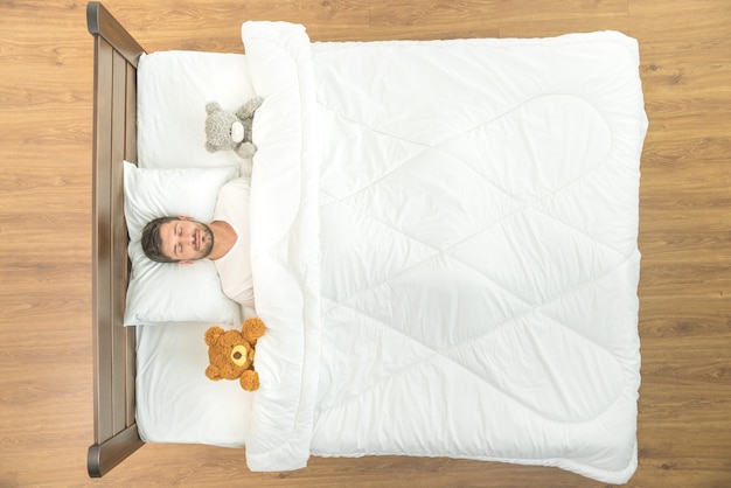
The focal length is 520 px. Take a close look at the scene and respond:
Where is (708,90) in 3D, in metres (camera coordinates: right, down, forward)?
(1.14, -0.51, 1.74)

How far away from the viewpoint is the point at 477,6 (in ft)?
5.88

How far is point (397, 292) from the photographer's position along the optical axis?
4.31ft

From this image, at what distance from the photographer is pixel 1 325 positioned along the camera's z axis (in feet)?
5.79

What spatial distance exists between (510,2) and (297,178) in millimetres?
1050

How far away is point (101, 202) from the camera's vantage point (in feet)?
4.16

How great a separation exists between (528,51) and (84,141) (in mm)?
1465

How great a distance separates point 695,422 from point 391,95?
142 centimetres

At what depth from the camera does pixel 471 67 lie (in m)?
1.41

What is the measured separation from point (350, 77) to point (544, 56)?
52cm

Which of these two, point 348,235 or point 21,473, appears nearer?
point 348,235

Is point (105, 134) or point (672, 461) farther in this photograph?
point (672, 461)

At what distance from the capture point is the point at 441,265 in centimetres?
130

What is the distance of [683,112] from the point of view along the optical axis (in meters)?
1.74

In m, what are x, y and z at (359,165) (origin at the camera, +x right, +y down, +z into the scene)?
(-0.02, -0.21, 1.37)

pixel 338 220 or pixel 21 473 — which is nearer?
pixel 338 220

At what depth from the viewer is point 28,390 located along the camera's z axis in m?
1.76

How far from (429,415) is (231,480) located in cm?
81

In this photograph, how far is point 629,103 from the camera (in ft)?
4.51

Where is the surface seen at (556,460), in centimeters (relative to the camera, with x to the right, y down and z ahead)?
(50, 57, 136)

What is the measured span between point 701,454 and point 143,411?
1721 millimetres
